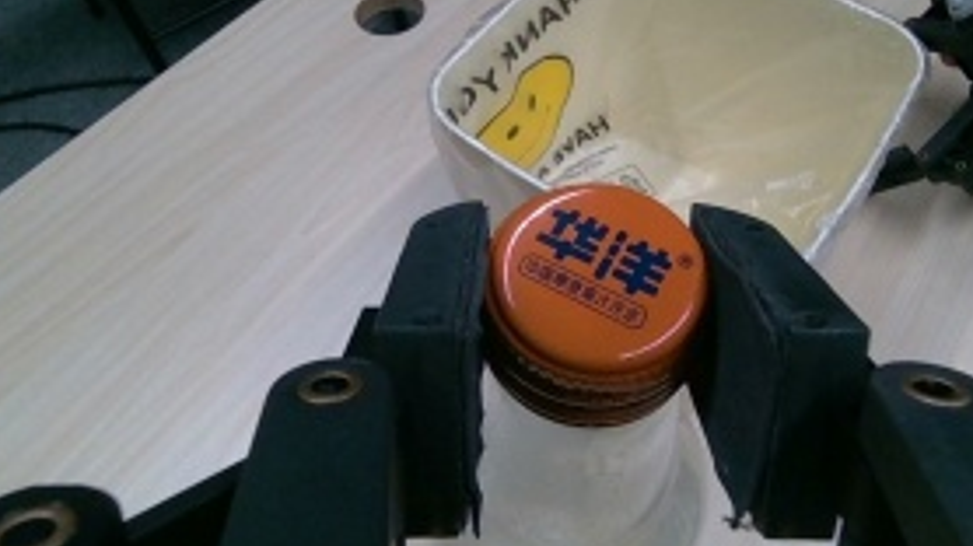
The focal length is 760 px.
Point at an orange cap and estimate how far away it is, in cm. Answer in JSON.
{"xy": [593, 299], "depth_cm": 9.0}
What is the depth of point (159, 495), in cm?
35.1
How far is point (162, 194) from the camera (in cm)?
44.9
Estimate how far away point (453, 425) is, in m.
0.077
